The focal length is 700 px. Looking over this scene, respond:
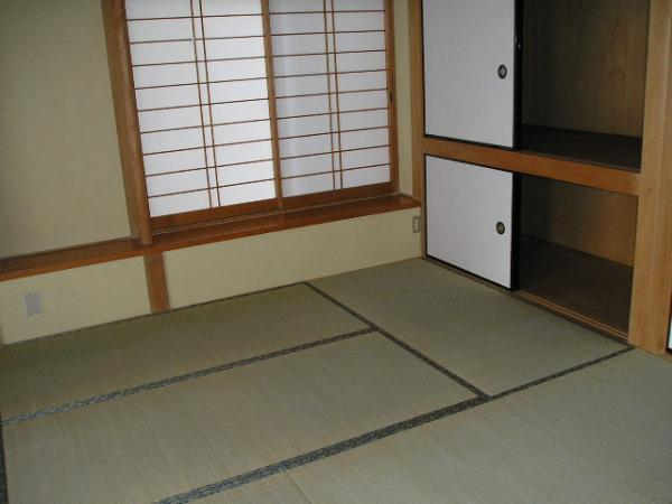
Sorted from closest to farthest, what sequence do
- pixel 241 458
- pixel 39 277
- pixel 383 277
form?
pixel 241 458, pixel 39 277, pixel 383 277

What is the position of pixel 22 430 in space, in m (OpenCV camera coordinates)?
(-1.36, 0.78, 3.03)

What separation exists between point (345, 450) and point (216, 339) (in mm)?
1379

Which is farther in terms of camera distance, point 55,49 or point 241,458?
point 55,49

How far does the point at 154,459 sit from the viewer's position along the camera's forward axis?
276 centimetres

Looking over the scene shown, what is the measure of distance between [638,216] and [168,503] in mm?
2529

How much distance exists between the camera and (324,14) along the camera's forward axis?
4.73 m

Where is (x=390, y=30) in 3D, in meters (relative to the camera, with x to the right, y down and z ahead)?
(0.38, -1.57, 4.93)

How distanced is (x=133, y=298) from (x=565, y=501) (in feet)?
9.21

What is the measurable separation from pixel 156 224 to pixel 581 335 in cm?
266

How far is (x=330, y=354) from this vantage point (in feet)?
11.9

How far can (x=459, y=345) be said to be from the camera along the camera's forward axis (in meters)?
3.65

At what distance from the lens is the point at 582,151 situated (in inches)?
159

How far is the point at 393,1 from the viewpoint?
488cm

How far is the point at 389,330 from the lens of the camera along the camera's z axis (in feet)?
12.8

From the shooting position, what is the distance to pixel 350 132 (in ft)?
16.5

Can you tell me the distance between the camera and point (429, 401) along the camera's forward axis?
309 cm

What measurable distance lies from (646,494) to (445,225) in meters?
2.72

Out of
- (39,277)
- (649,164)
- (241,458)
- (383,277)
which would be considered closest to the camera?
(241,458)

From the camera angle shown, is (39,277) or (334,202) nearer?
(39,277)

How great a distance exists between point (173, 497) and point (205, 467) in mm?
197

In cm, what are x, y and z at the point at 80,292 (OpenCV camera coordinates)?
(-150, 24, 408)
